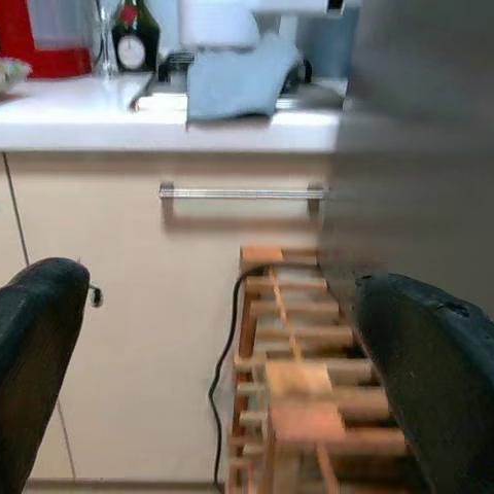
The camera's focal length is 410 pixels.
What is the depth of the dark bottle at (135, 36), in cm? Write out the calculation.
Physical span ~ 9.6 cm
Edge pixels: (112, 36), (160, 36)
Span in the image = 160 - 112 = 48 px
Depth = focal length * physical span / span in the image = 410 * 9.6 / 48 = 82.0 cm
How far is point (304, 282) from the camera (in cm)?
48.3
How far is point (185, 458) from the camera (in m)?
0.77
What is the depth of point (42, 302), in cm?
7.4
